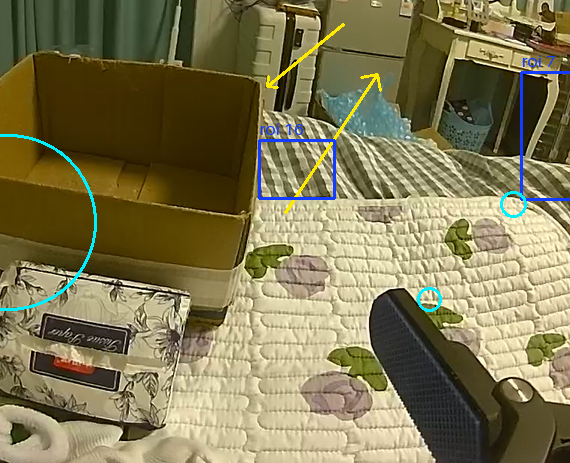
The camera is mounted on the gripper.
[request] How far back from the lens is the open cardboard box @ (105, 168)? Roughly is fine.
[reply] approximately 42 cm
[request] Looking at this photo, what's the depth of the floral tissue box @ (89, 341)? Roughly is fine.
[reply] approximately 24 cm
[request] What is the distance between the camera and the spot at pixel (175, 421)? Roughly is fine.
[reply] approximately 28 cm
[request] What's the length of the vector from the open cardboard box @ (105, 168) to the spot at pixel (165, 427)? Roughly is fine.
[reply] approximately 26 cm
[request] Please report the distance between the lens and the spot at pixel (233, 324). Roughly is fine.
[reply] approximately 34 cm
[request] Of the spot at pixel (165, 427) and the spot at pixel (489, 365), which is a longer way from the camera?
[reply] the spot at pixel (489, 365)
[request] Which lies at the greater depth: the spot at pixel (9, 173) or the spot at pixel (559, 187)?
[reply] the spot at pixel (559, 187)
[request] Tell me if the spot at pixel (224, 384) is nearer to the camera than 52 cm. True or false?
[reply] true
